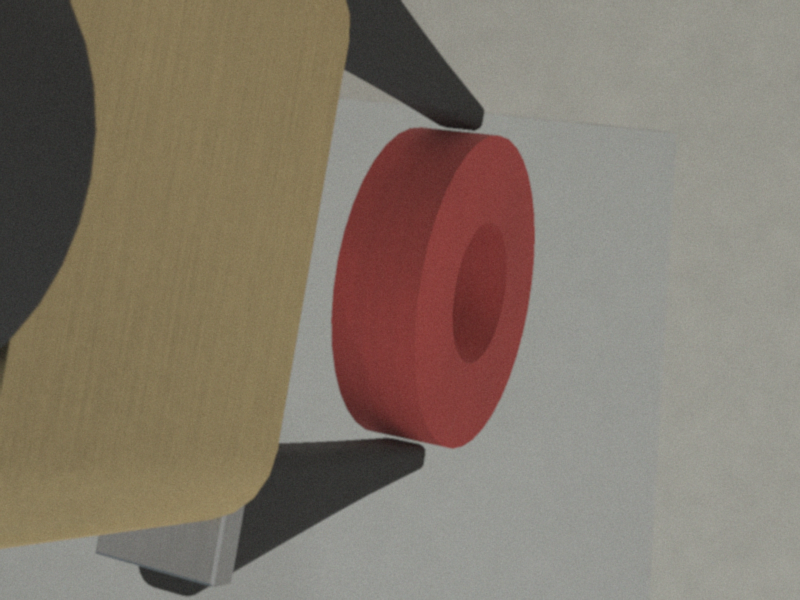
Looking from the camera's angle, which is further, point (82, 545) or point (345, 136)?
point (345, 136)

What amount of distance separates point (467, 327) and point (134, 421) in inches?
6.03

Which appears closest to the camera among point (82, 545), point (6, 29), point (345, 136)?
point (6, 29)

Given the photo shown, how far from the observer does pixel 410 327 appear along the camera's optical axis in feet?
0.849

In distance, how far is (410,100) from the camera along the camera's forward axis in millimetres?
262

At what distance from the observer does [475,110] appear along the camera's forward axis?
0.920 ft

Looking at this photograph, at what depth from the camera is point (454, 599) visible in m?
0.591

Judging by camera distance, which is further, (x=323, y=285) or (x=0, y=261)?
(x=323, y=285)

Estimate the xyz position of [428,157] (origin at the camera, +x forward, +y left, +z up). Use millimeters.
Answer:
(271, -6, 30)

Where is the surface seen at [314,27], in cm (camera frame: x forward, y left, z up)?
(18.6, 1.2, 3.9)

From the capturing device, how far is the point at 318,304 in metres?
0.627

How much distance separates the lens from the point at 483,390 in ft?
0.987

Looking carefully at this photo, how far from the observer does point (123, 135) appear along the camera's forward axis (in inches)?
5.87

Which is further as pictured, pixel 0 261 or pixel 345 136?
pixel 345 136

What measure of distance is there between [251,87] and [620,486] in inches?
18.25

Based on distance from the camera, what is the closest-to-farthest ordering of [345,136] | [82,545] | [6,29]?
[6,29], [82,545], [345,136]

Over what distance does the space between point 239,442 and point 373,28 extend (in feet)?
0.276

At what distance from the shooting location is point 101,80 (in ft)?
0.473

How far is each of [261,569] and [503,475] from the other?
0.394 ft

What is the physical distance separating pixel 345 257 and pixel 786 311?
1.209 metres

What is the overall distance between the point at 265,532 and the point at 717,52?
1.350 meters

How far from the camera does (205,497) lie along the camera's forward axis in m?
0.182

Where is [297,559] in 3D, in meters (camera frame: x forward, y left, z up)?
(0.595, 0.047, -0.120)
